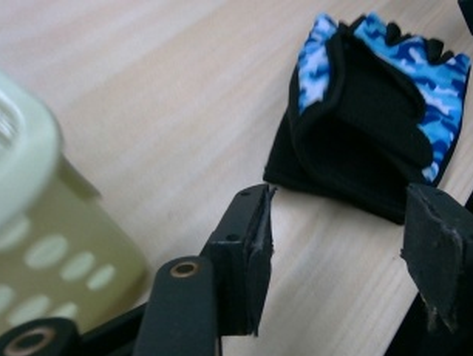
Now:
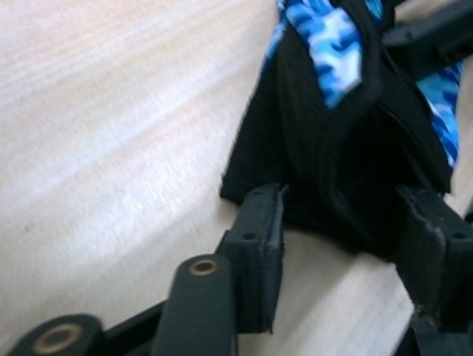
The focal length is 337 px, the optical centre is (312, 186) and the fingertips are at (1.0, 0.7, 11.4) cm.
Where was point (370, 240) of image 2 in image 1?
[383, 208]
